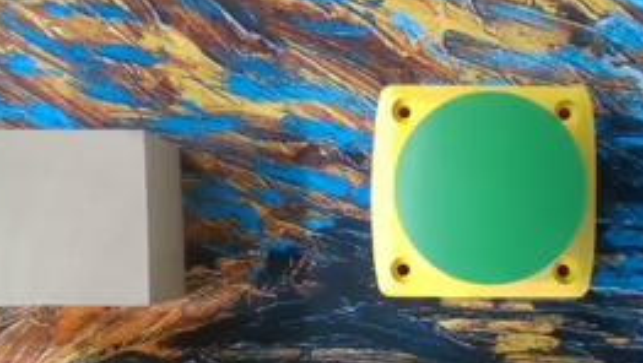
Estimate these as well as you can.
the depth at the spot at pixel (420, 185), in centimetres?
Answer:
33.9cm
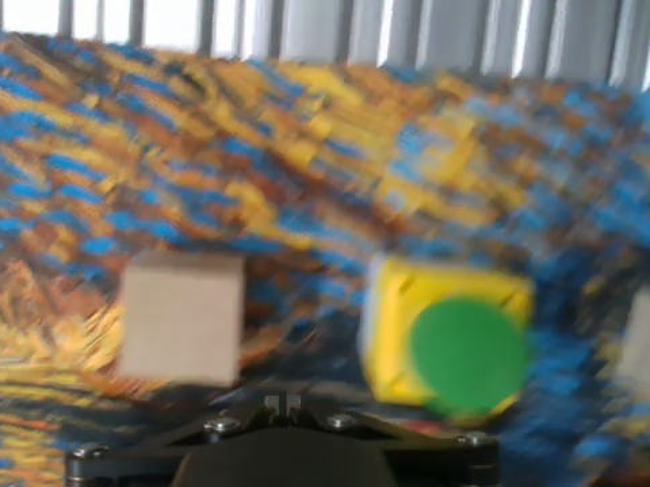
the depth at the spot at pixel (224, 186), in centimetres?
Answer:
36.0cm
